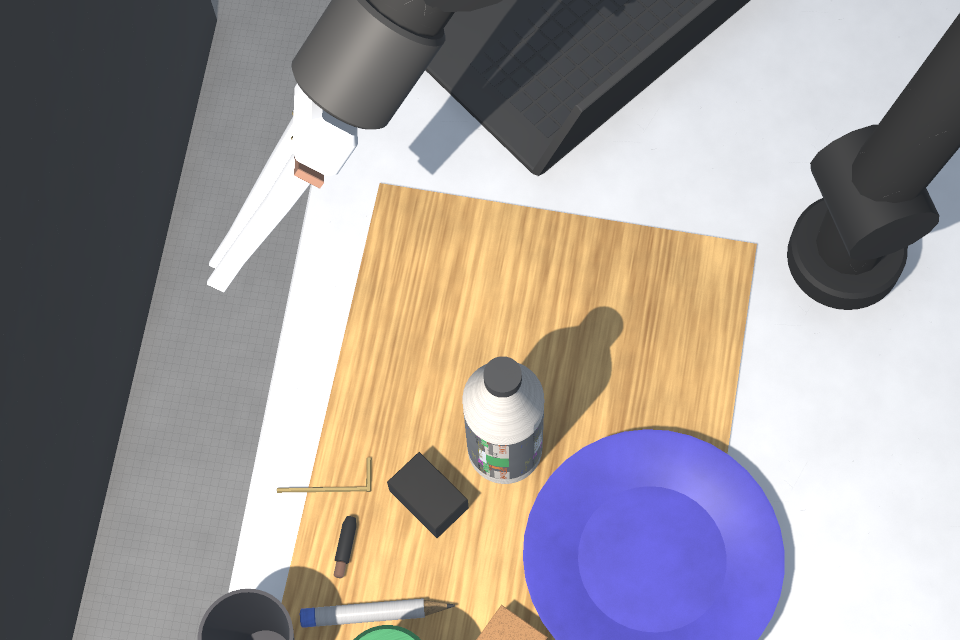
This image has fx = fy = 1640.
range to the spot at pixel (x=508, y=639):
4.5 feet.
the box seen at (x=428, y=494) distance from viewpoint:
4.7 feet.
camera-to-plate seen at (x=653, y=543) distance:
4.7 feet.
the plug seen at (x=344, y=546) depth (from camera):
4.7 feet.
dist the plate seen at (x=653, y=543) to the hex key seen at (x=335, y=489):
0.9 feet.
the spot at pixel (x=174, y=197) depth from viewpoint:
7.8 feet.
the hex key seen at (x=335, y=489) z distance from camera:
4.8 feet.
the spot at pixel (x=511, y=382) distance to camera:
4.2 feet.
